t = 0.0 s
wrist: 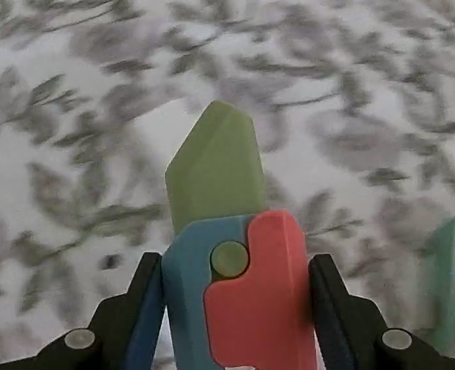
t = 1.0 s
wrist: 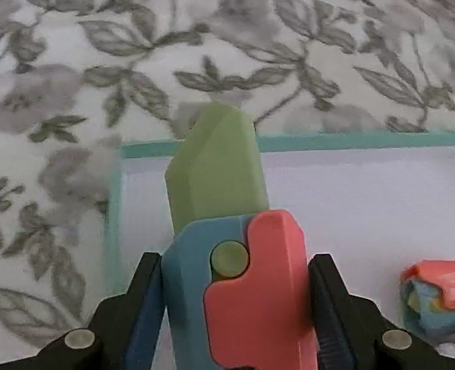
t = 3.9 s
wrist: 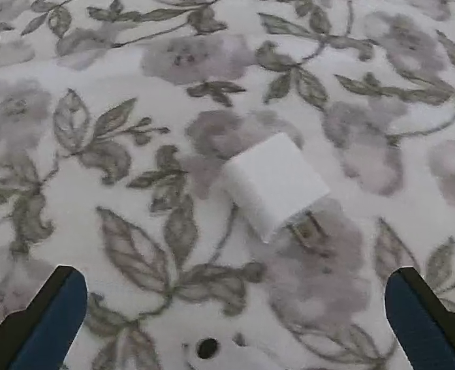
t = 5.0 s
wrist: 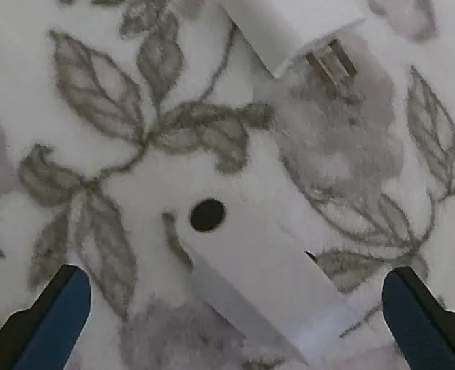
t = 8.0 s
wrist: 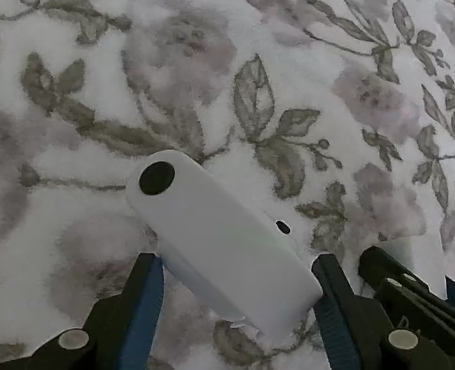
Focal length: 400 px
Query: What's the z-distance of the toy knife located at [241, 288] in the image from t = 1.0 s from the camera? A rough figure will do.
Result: About 11 cm.
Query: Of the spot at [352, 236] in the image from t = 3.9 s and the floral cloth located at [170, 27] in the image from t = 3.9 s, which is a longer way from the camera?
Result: The more distant is the floral cloth located at [170, 27] in the image from t = 3.9 s.
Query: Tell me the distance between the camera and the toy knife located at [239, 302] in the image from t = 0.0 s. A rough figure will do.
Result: Somewhere near 10 cm.
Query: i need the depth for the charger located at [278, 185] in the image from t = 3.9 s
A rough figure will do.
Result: Roughly 20 cm from the viewpoint.
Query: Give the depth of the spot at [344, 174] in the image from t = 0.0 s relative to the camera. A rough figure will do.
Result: Looks like 28 cm.
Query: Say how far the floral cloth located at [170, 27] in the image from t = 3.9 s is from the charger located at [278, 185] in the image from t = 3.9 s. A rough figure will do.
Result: My estimate is 16 cm.
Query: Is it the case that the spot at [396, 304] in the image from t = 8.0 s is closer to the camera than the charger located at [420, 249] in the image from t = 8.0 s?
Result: Yep.
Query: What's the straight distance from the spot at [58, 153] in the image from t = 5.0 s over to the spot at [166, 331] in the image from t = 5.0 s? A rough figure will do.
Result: It comes to 7 cm.
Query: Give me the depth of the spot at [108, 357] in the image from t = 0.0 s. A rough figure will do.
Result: 8 cm from the camera.
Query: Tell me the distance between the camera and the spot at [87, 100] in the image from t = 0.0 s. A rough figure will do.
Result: I'd estimate 27 cm.
